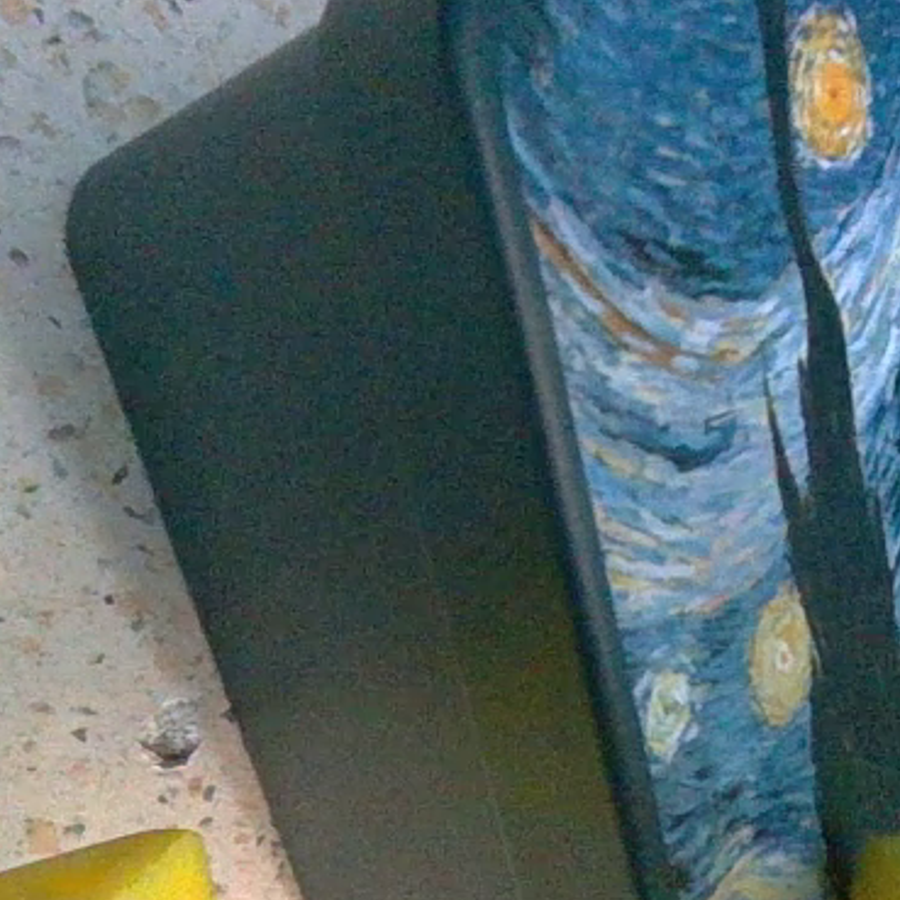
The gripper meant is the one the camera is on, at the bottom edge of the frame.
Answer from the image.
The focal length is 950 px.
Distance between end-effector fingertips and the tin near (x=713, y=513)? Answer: About 4.4 centimetres.
